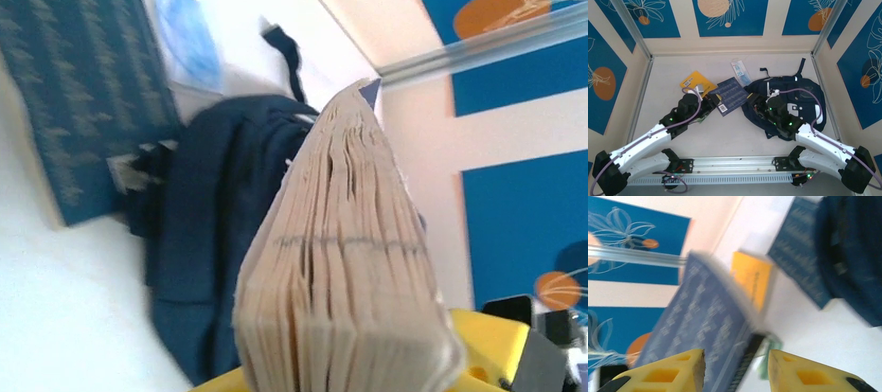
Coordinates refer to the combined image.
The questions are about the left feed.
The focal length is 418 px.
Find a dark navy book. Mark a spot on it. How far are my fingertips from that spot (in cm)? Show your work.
Where the fingertips would meet: at (339, 360), depth ≈ 9.3 cm
Dark navy book: at (337, 272), depth ≈ 6.0 cm
Ahead = object depth - fingertip depth = 6.0 - 9.3 = -3.3 cm
Right of the fingertips ≈ -0.1 cm
Down from the fingertips ≈ -2.5 cm
Total distance = sqrt(ahead^2 + right^2 + down^2) = sqrt((-3.3)^2 + (-0.1)^2 + (-2.5)^2) = 4.1 cm
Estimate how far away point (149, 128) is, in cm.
31.7
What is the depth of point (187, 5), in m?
0.38
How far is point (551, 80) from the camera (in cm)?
73.7
